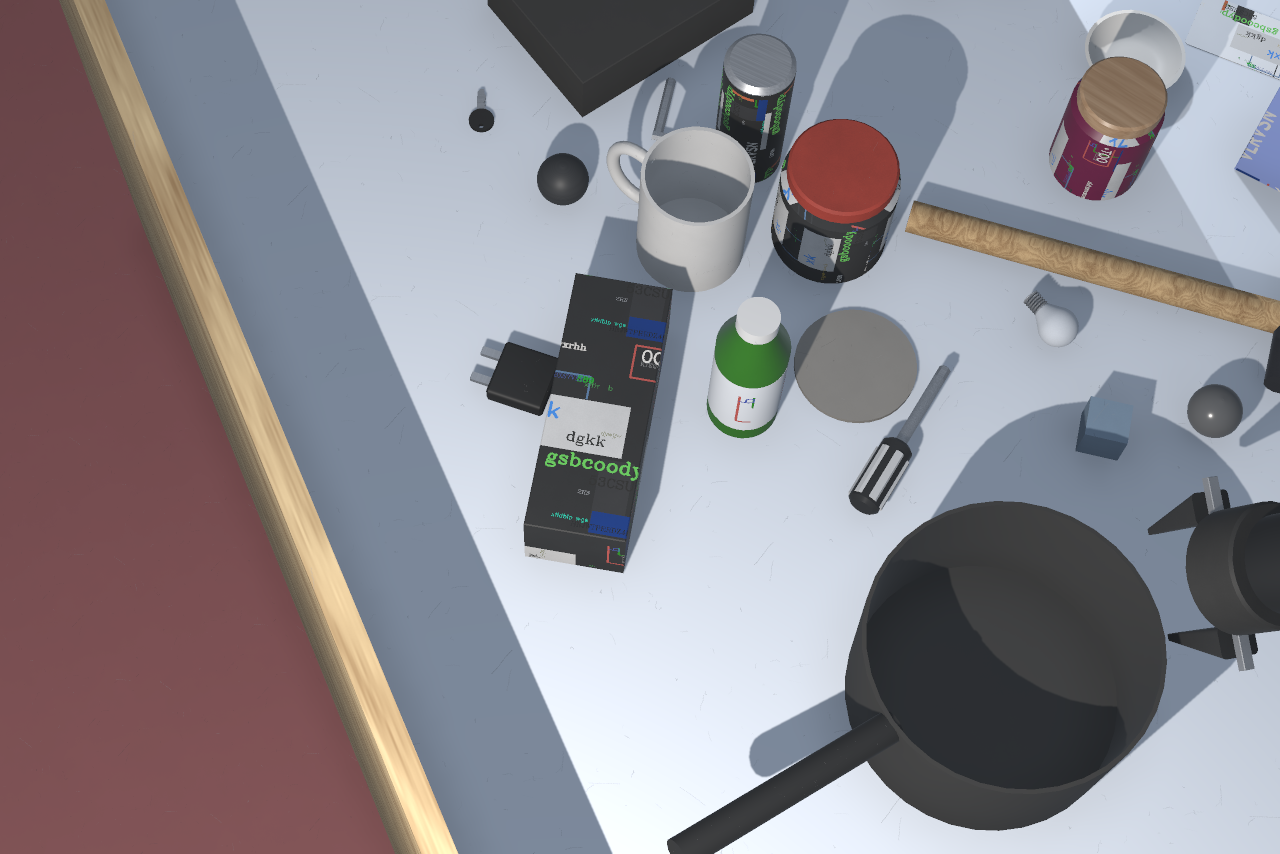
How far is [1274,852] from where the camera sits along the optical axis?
1458 mm

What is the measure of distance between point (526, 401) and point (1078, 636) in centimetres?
43.0

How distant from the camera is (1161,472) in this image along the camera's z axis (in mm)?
1569

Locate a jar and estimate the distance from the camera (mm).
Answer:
(835, 201), 1530 mm

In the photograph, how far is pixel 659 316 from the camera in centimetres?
153.5

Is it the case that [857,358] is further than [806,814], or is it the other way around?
[857,358]

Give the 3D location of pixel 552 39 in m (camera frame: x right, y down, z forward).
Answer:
(-0.067, -0.299, 1.644)

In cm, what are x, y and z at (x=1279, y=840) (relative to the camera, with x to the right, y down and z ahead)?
(43.8, 28.3, 146.2)

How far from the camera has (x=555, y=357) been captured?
1574 mm

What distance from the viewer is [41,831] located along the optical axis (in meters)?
2.241

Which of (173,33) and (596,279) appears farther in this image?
(173,33)

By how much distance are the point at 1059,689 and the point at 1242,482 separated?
0.219 meters

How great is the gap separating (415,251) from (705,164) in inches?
9.06

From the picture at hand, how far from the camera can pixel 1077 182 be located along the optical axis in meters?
1.639

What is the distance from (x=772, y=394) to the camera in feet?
4.955

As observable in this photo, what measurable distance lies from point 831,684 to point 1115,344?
350mm

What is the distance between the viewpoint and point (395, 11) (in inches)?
67.27

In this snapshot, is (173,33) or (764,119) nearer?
(764,119)
